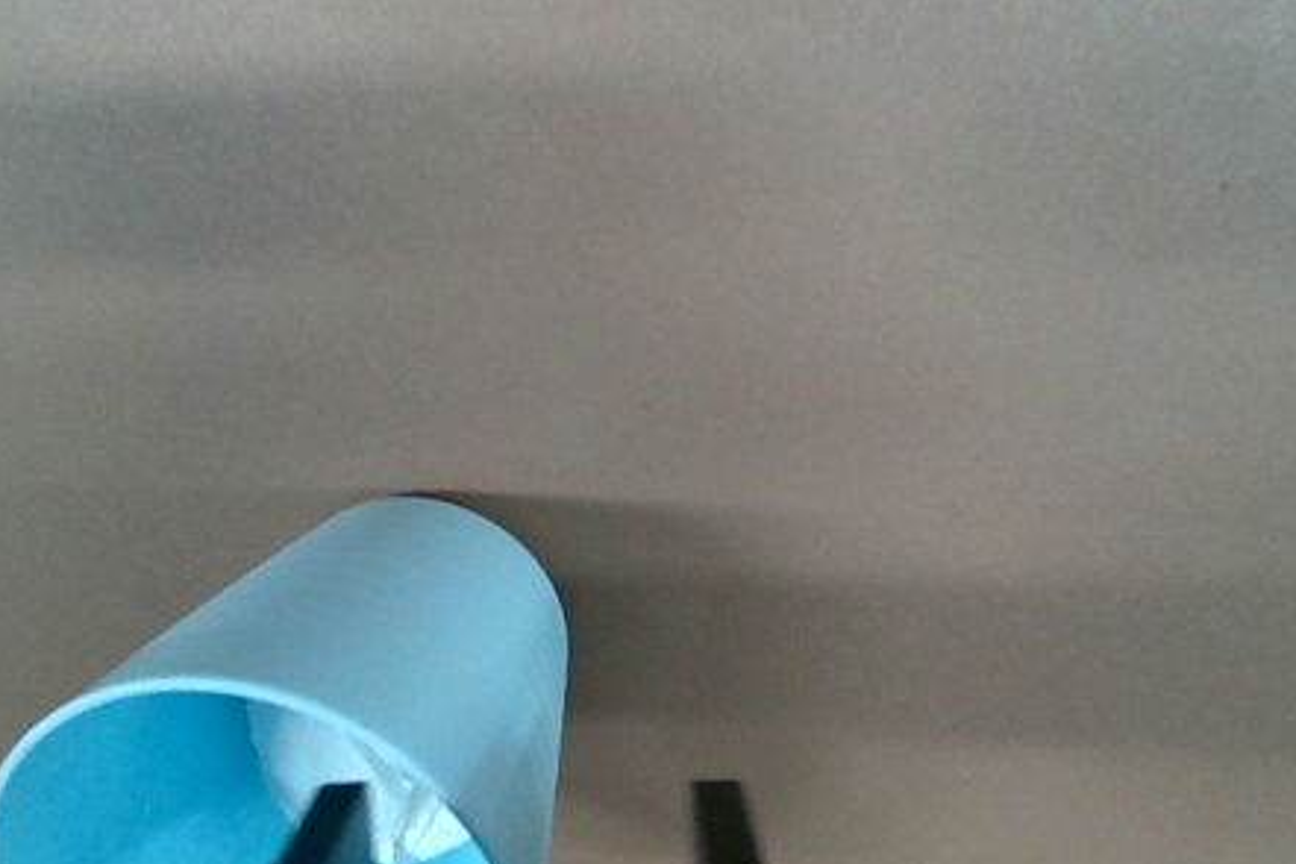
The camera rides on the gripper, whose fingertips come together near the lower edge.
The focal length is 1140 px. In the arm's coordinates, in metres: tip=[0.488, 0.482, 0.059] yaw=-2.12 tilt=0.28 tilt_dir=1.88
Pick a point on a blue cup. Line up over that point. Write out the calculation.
Blue cup: at (395, 648)
Where the gripper would land: (531, 833)
Gap right in the image ≈ -0.017 m
Gap up in the image ≈ 0.030 m
Image right, in the arm's axes = (cos(yaw), sin(yaw)) = (cos(-2.12), sin(-2.12)) = (-0.522, -0.853)
Image up, in the arm's axes = (-sin(yaw), cos(yaw)) = (0.853, -0.522)
Move = gap right × image right + gap up × image up = -0.017 × (-0.522, -0.853) + 0.030 × (0.853, -0.522) = (0.034, -0.001) m
Goal = tip + move = (0.488, 0.482) + (0.034, -0.001) = (0.522, 0.481) m
Distance to move = √(0.034² + (-0.001)²) = 0.034 m
Lined up before the move (within 0.02 m)? 0.034 ≥ 0.02, so no
